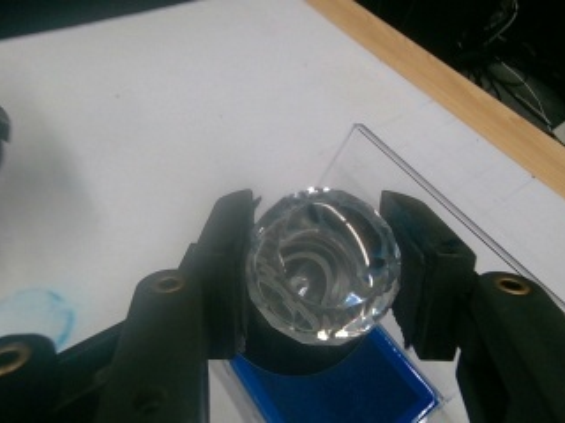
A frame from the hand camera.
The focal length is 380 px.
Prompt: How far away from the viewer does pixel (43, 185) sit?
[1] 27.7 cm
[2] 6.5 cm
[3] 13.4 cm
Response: [1]

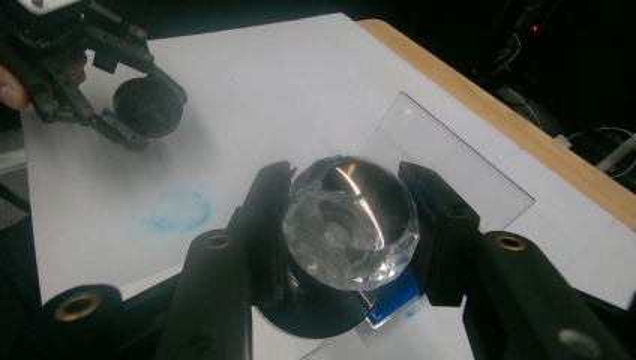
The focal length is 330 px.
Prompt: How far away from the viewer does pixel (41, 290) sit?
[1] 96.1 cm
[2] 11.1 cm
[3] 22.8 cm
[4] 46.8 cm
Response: [3]

